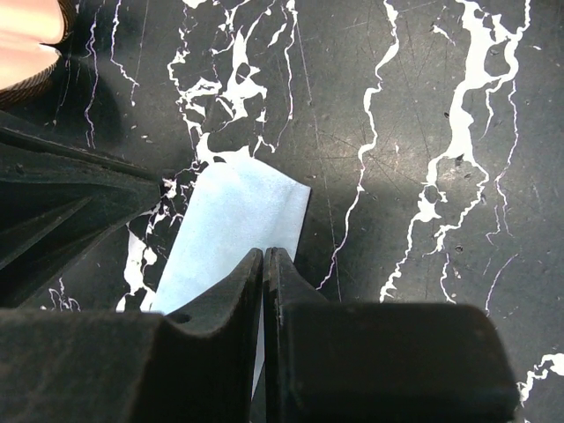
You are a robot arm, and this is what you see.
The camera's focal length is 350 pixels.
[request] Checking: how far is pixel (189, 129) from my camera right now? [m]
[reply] I'd say 0.166 meters.
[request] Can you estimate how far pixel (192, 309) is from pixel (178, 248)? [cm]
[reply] Just about 9.6 centimeters.
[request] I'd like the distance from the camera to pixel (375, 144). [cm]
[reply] Roughly 14.9 centimeters from the viewpoint.
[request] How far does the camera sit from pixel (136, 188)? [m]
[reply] I'd estimate 0.145 meters.
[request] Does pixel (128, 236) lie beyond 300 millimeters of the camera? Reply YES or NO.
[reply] NO
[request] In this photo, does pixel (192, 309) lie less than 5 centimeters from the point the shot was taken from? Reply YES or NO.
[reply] NO
